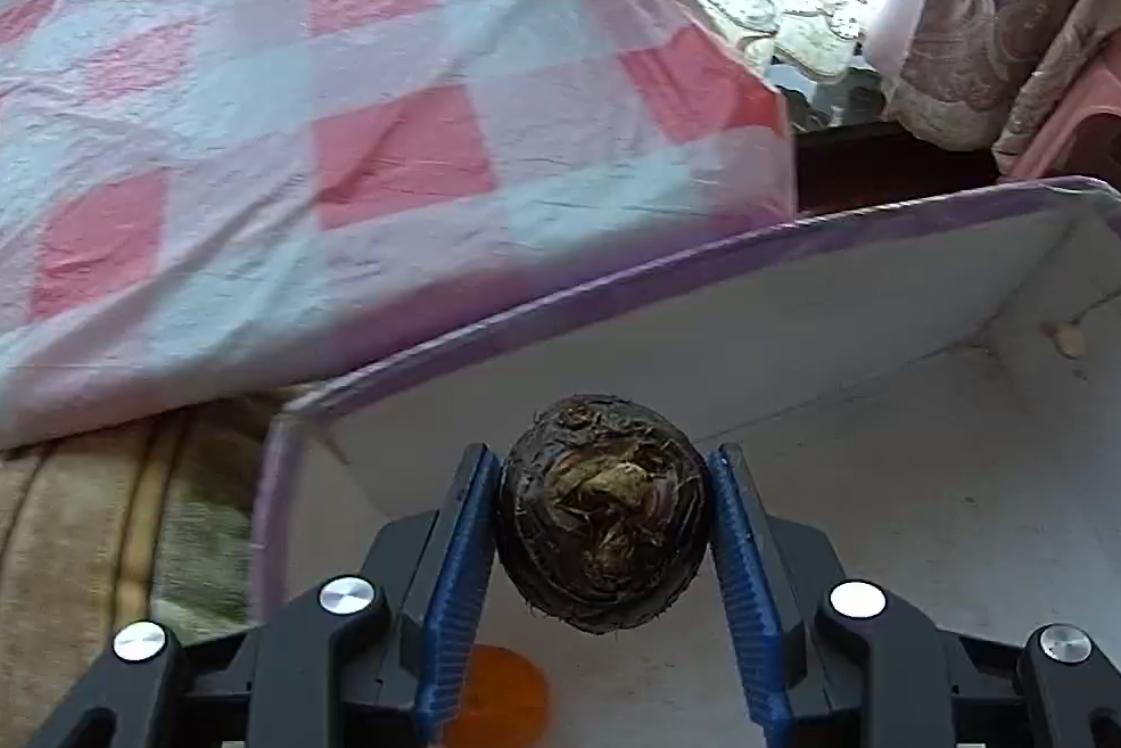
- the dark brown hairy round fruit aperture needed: 3.5 cm.
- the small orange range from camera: 19.0 cm.
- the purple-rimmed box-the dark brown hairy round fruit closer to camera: The dark brown hairy round fruit.
